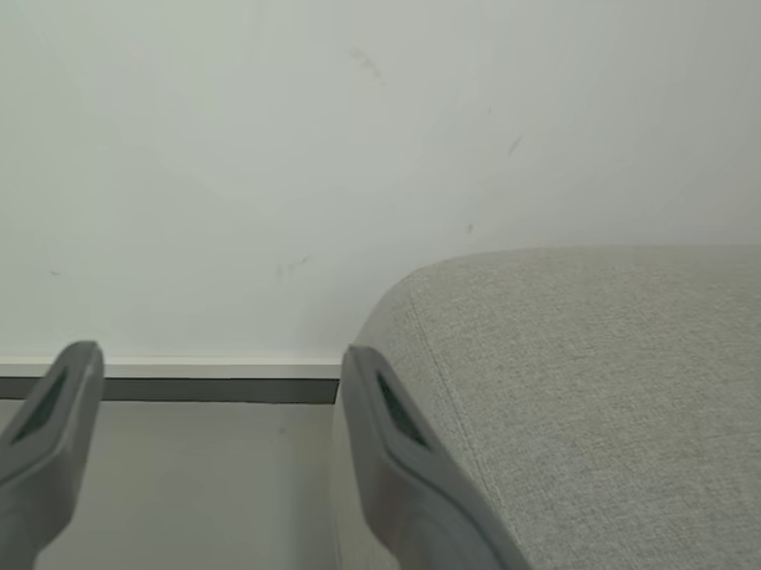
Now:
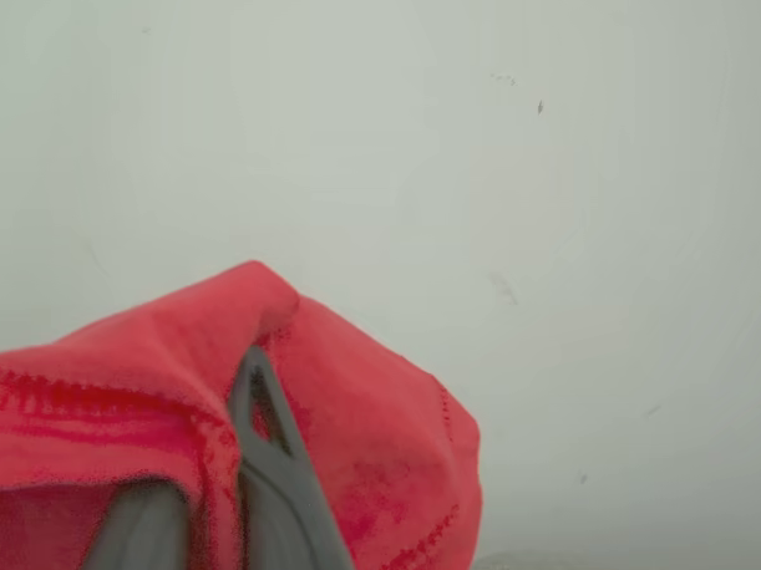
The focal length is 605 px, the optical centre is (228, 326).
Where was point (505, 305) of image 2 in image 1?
[368, 75]
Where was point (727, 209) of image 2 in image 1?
out of view
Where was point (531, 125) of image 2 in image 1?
out of view
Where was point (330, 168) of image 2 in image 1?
out of view
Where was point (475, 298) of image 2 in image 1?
[340, 75]
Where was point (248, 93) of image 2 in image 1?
out of view
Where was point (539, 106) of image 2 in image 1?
out of view
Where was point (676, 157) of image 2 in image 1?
out of view
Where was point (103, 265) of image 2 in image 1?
out of view
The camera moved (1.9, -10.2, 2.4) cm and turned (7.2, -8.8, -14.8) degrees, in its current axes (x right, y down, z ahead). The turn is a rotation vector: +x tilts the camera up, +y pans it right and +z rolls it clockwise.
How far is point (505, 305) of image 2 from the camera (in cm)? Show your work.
Same point in image 1: (368, 75)
Lens distortion: small
With the camera's turn undone = (368, 75) rotated by (-7.2, 8.8, 14.8) degrees = (514, 204)
Parallax in y = 204 - 305 = -101 px
Pixels from centre = 204 - 326 = -122 px
Depth = (focal length * move down - pixels from centre * move ahead) / parallax = (605 * (-10.2) - (-122) * 2.4) / (-101) = (-6171 - (-292.8)) / (-101) = -5878.2 / (-101) = 58.2 cm
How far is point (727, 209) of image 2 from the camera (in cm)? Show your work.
Same point in image 1: out of view, so can't triangulate
Depth by eye: about 48.5 cm
